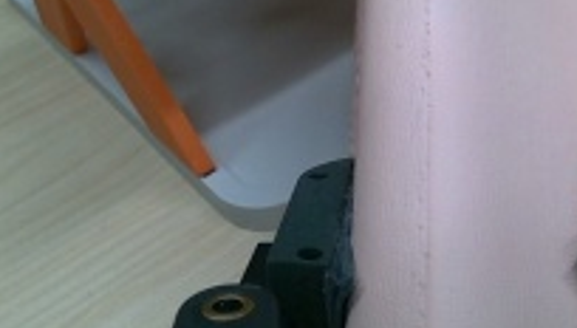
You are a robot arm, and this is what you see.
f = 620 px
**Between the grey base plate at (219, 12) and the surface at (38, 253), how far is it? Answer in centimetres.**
13.6

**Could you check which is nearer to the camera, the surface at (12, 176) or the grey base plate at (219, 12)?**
surface at (12, 176)

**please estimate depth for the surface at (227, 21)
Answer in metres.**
0.293

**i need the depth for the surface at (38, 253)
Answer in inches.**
8.9

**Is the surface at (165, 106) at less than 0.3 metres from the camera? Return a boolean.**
true

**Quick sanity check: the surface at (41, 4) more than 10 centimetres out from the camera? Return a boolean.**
true

